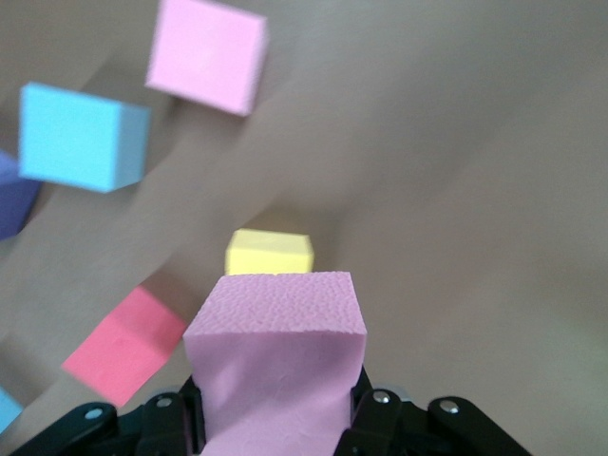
Q1. For a two-finger grasp, how wide is the pink cube at 134,341? [cm] Use a full sentence.
A1. Side to side, the width of the pink cube at 134,341 is about 5.7 centimetres.

Q2. For this image, determine the depth of the pink cube at 134,341. [cm] Use a full sentence.
A2. The pink cube at 134,341 lies at roughly 28.7 centimetres from the camera.

Q3. How far apart, point to point, are the pink block at 275,342 and the pink cube at 134,341? [cm] Use a full sentence.
A3. The segment joining the pink block at 275,342 and the pink cube at 134,341 has a length of 21.6 centimetres.

